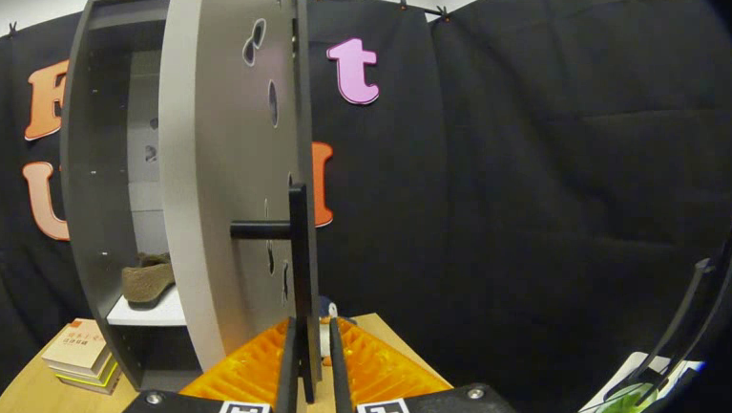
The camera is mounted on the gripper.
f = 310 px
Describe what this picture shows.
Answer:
A gripper with orange fingers is in front of an open grey cabinet holding a brown shoe-like item, with books beside it and letters on a black curtain behind.
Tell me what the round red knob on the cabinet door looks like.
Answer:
It's a black bar handle, not a round red knob.
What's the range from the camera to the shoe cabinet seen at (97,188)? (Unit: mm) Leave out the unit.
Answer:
373
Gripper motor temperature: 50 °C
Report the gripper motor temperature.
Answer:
The gripper motor temperature is 50 °C.
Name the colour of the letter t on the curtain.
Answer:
Pinkish purple.
